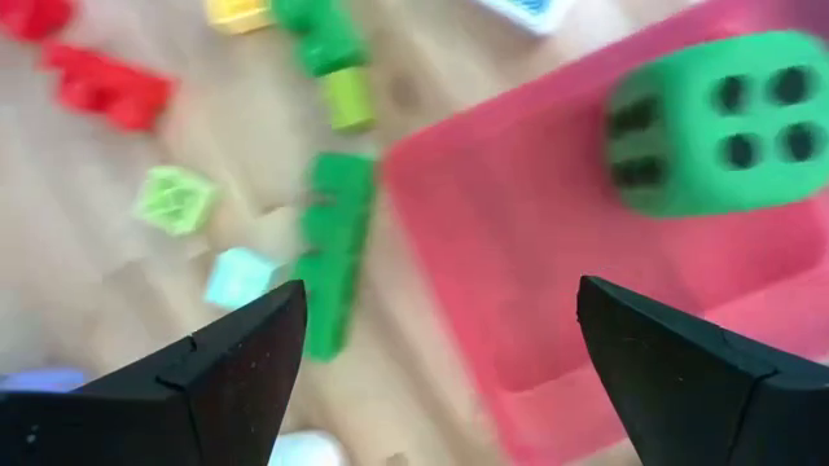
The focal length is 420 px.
How far should I advance the hand so its fingertips are level with the green die seen at <718, 121>? A rough figure will do.
=> 9 cm
From the tips of the fingers, how far forward along the approach axis is the pale blue block seen at <242, 278>? A rough figure will do.
=> 14 cm
How much farther forward along the approach axis is the smooth pink tray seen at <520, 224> than the fingertips? A rough figure will do.
=> 16 cm
Side of the green die seen at <718, 121> with respect to the end effector: left or right?
=> Right
If the jaws kept going straight ahead, would they pass within 3.9 cm of the smooth pink tray?
=> No
Is the pale blue block seen at <242, 278> sitting left or right of the fingertips?
=> Left
What is the vertical displacement of the green die seen at <718, 121> from the gripper axis in the tool frame? A rough figure will do.
=> 4 cm up
